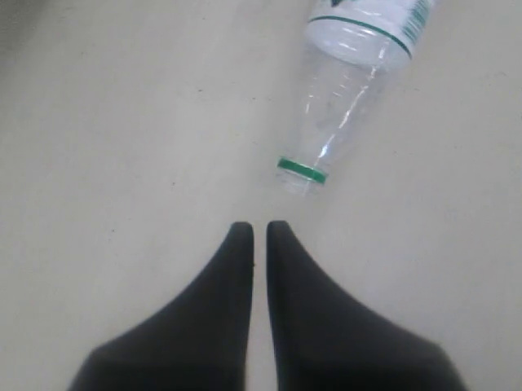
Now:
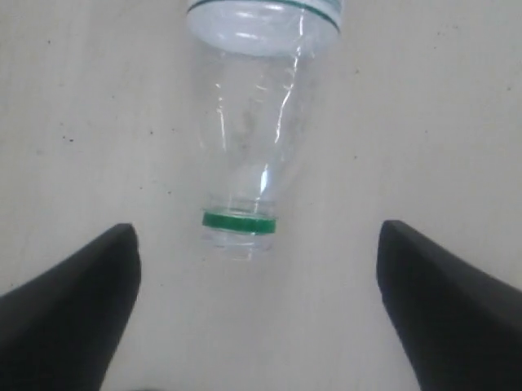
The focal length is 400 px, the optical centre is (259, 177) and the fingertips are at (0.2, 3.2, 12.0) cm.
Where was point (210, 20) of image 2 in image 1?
[322, 30]
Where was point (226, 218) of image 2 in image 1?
[295, 164]
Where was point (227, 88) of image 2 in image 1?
[320, 80]
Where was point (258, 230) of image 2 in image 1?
[313, 178]
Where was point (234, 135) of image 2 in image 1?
[315, 114]
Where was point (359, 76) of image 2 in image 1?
[417, 93]
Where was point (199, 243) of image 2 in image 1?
[271, 177]
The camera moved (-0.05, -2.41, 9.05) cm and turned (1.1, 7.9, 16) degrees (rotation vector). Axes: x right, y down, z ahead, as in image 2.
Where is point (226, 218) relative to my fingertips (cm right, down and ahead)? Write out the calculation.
Match in image 1: (295, 164)
Lens distortion: small
Corrected for the turn = (295, 164) rotated by (-1.1, -7.9, -16) degrees = (237, 170)
Disparity in y = 170 - 218 = -48 px
Pixels from centre = 170 - 177 = -7 px
Depth = (focal length · move down - pixels from centre · move ahead) / disparity = (400 · (-2.41) - (-7) · 9.05) / (-48) = (-964 - (-63.35)) / (-48) = -900.65 / (-48) = 18.8 cm
Right of the camera = (x - centre x) · depth / focal length = (226 - 259) · 18.8 / 400 = -1.6 cm
Down from the camera = (y - centre y) · depth / focal length = (218 - 177) · 18.8 / 400 = 1.9 cm
From the fingertips = (right, down, depth) - fingertips = (-1.6, 1.9, 18.8) - (0.2, 3.2, 12.0) = (-1.8, -1.3, 6.8) cm
Would closing now pinch that exact spot? no
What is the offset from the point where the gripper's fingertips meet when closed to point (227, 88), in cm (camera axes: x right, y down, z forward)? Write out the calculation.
Match in image 1: (320, 80)
Lens distortion: small, but the parallax is too slight for a reliable depth
Depth by eye ≈ 20.6 cm
Right of the camera = (x - centre x) · depth / focal length = (227 - 259) · 20.6 / 400 = -1.6 cm
Down from the camera = (y - centre y) · depth / focal length = (88 - 177) · 20.6 / 400 = -4.6 cm
From the fingertips = (right, down, depth) - fingertips = (-1.6, -4.6, 20.6) - (0.2, 3.2, 12.0) = (-1.8, -7.8, 8.6) cm
Would closing now pinch that exact spot? no
